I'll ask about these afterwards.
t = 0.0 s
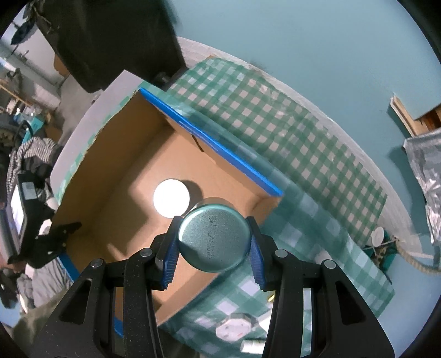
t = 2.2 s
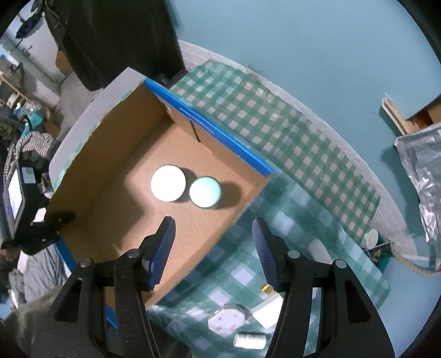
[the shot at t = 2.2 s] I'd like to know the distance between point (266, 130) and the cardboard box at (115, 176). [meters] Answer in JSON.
{"result_m": 0.585}

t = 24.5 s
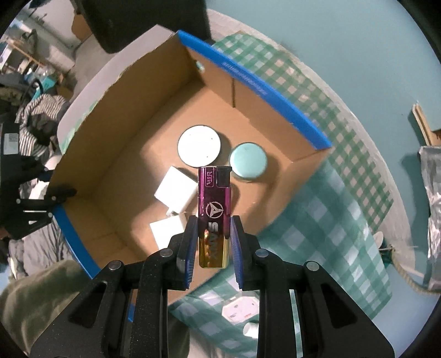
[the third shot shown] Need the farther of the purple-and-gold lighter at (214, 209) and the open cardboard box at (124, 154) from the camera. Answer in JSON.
{"result": "open cardboard box"}

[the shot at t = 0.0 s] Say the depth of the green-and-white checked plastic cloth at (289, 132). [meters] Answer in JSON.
{"result_m": 0.608}

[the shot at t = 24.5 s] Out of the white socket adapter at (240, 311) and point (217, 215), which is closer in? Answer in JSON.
{"result": "point (217, 215)"}

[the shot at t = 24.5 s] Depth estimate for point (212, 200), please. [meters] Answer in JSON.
{"result_m": 0.114}

